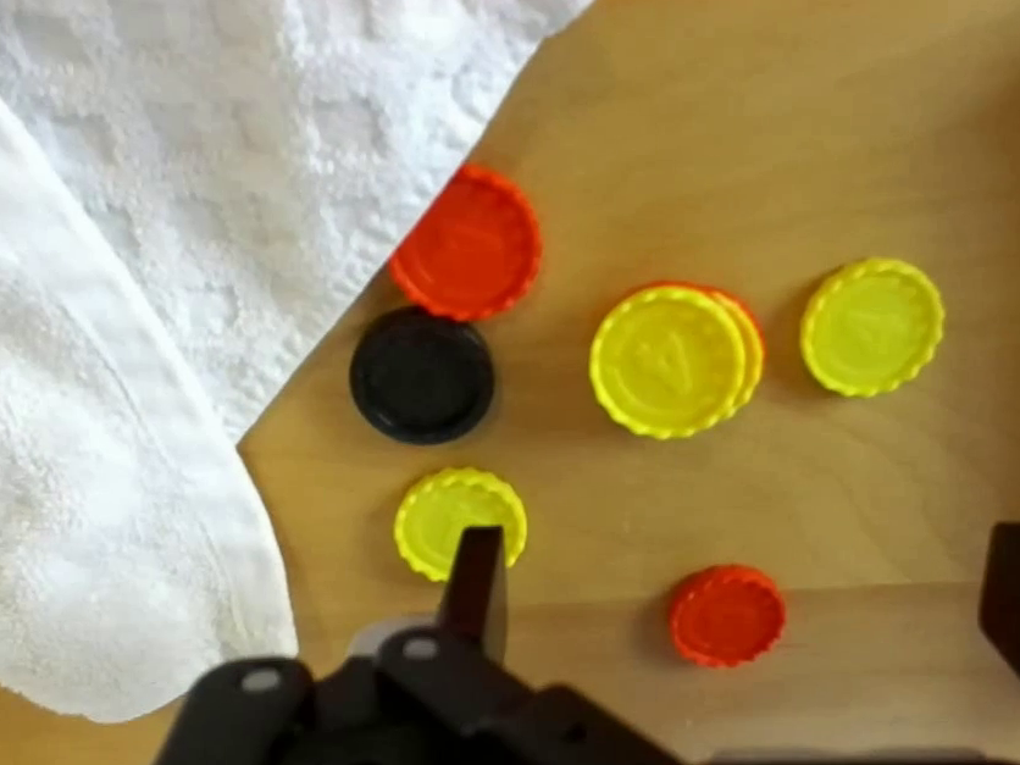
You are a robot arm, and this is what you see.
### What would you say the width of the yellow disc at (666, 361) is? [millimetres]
32 mm

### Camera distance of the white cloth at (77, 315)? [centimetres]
17.6 cm

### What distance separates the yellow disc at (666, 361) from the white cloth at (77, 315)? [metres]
0.117 m

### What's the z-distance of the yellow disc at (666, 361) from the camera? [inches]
7.3 in

